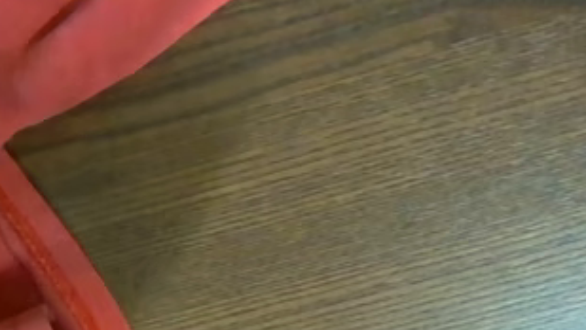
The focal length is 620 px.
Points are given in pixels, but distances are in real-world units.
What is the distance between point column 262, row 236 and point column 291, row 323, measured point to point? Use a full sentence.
The distance of point column 262, row 236 from point column 291, row 323 is about 0.031 m.
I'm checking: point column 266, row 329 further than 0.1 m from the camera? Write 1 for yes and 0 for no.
1
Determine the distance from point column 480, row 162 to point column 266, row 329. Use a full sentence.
The segment joining point column 480, row 162 and point column 266, row 329 has a length of 0.091 m.
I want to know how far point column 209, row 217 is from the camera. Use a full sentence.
Judging by eye, point column 209, row 217 is 0.206 m from the camera.
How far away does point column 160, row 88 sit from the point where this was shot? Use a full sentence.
Looking through the camera, point column 160, row 88 is about 0.210 m away.
